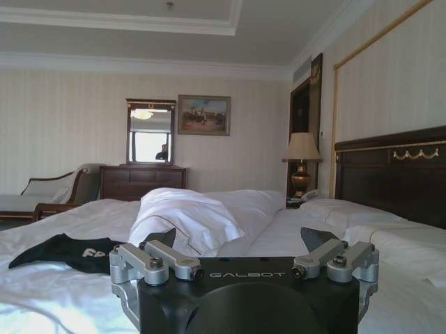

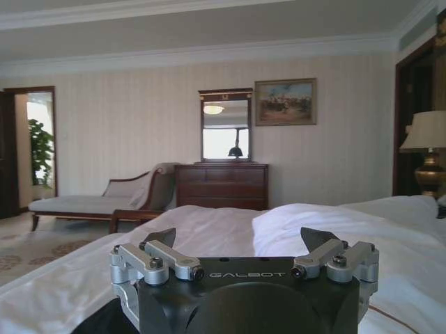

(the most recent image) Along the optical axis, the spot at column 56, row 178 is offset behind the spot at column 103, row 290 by 3.4 metres.
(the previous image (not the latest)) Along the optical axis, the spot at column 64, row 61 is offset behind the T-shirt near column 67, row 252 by 3.0 metres.
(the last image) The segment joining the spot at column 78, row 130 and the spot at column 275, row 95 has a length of 2.8 metres.
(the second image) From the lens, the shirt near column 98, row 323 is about 0.5 metres away.
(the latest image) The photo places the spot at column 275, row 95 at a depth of 3.5 metres.
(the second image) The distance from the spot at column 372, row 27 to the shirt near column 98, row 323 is 3.7 metres.
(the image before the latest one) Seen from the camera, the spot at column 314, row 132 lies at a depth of 3.1 metres.
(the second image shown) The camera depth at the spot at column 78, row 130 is 4.0 metres.
